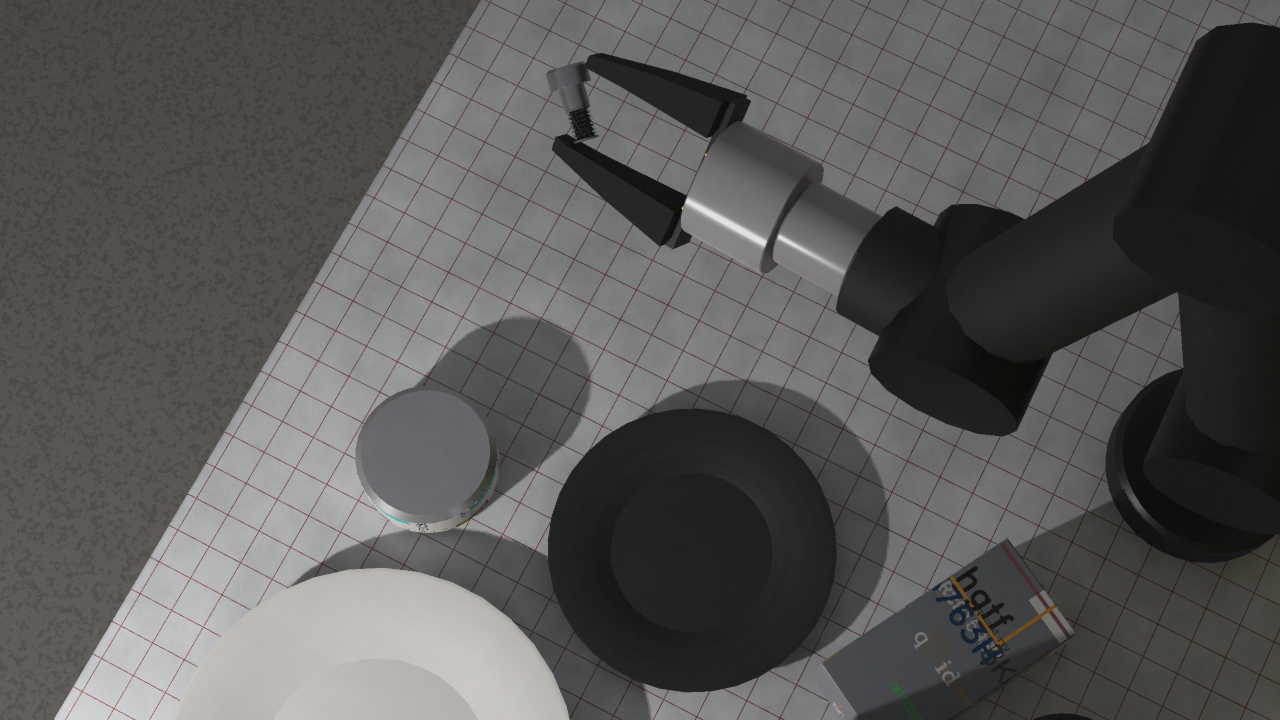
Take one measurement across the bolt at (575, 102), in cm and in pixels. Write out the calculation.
Actual size: about 4.4 cm
Opposite edges: (565, 66), (586, 139)
Size in the image = sqrt((586 - 565)^2 + (139 - 66)^2) = 76 px
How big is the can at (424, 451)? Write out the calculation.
Actual size: about 8.8 cm
Opposite edges: (403, 391), (452, 527)
Size in the image = sqrt((452 - 403)^2 + (527 - 391)^2) = 145 px
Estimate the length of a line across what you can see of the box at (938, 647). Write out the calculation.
Actual size: about 6.8 cm
Opposite edges: (909, 603), (977, 704)
Size in the image = sqrt((977 - 909)^2 + (704 - 603)^2) = 122 px
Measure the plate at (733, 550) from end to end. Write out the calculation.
Actual size: about 17.2 cm
Opposite edges: (548, 550), (836, 550)
Size in the image = 836 - 548 = 288 px
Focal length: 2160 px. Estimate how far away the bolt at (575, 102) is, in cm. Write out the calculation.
Distance = focal length * actual size / size in the image = 2160 * 4.4 / 76 = 125.1 cm
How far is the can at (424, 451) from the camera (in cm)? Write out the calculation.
Distance = focal length * actual size / size in the image = 2160 * 8.8 / 145 = 131.1 cm
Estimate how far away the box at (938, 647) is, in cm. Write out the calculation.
Distance = focal length * actual size / size in the image = 2160 * 6.8 / 122 = 120.4 cm
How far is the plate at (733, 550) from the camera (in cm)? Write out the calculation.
Distance = focal length * actual size / size in the image = 2160 * 17.2 / 288 = 129.0 cm
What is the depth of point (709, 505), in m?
1.312
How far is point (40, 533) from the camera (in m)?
2.023
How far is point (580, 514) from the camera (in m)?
1.302
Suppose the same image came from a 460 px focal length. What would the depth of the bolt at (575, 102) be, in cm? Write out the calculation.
Distance = focal length * actual size / size in the image = 460 * 4.4 / 76 = 26.6 cm
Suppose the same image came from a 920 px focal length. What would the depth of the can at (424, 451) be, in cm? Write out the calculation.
Distance = focal length * actual size / size in the image = 920 * 8.8 / 145 = 55.8 cm
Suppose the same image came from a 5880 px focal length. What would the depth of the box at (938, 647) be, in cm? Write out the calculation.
Distance = focal length * actual size / size in the image = 5880 * 6.8 / 122 = 327.7 cm
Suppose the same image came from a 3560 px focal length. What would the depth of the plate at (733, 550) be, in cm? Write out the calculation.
Distance = focal length * actual size / size in the image = 3560 * 17.2 / 288 = 212.6 cm
